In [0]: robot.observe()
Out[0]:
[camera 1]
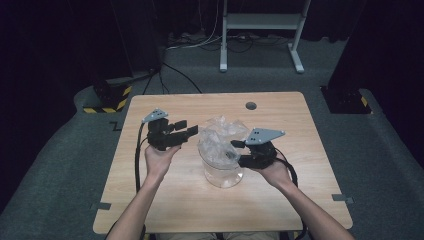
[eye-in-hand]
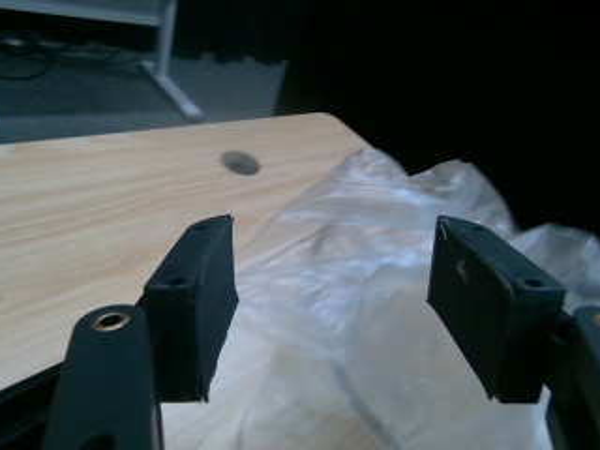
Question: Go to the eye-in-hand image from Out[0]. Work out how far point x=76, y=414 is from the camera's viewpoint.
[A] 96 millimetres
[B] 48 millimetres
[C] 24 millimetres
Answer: [B] 48 millimetres

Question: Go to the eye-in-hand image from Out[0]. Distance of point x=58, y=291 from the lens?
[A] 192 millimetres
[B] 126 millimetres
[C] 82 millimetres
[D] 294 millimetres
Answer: [D] 294 millimetres

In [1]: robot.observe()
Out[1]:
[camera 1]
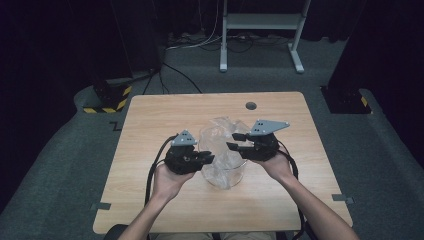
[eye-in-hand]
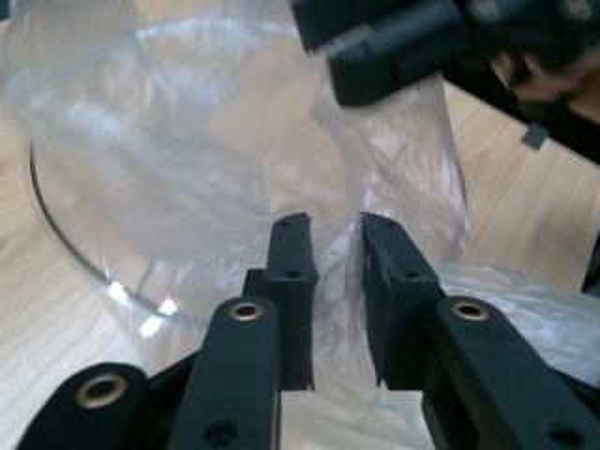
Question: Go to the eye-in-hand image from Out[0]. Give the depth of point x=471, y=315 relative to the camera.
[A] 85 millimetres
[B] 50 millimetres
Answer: [A] 85 millimetres

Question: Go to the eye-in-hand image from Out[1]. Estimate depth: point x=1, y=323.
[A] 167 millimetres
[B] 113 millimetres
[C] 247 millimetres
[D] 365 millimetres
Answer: [C] 247 millimetres

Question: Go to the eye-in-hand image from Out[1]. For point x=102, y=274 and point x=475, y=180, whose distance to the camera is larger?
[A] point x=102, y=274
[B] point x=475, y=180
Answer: [B] point x=475, y=180

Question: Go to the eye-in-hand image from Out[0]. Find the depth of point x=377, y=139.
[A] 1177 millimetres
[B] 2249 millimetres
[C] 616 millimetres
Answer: [A] 1177 millimetres

